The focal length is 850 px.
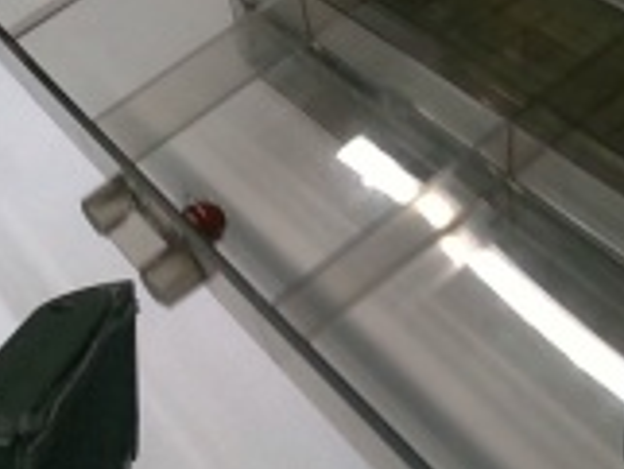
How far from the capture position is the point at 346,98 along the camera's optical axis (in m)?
0.280

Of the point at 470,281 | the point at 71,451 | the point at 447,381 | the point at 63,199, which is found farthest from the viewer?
the point at 63,199

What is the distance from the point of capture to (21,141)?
32.2 cm

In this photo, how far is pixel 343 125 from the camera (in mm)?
293

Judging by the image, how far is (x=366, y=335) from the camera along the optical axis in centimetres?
24.6

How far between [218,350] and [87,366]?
6.69 inches

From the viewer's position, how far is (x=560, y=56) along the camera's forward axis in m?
0.193

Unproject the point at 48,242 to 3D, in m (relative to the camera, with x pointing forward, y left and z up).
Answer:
(0.287, 0.090, -0.003)

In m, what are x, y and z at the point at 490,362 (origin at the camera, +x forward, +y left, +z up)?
(0.235, -0.050, -0.036)

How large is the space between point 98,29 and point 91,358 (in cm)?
23.7

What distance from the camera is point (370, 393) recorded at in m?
0.233

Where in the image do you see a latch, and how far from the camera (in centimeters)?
(149, 238), 17.3 centimeters

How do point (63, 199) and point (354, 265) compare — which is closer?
point (354, 265)

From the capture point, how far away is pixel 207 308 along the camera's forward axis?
0.849 feet

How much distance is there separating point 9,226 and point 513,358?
177 mm

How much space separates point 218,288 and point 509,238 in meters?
0.120

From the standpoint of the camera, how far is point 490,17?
0.203m

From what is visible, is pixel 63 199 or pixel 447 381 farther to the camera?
pixel 63 199
